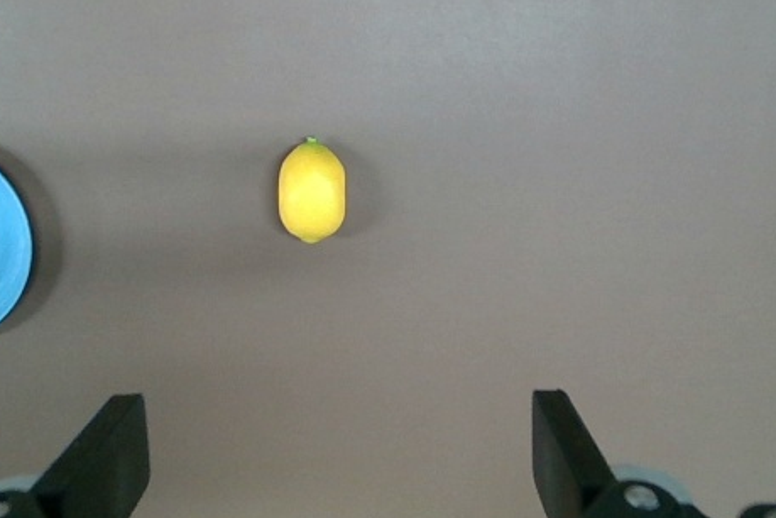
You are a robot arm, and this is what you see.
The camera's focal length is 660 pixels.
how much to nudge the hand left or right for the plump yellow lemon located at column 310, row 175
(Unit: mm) Approximately 48 millimeters to the left.
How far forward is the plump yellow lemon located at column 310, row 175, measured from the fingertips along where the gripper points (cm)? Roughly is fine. 39 centimeters ahead.
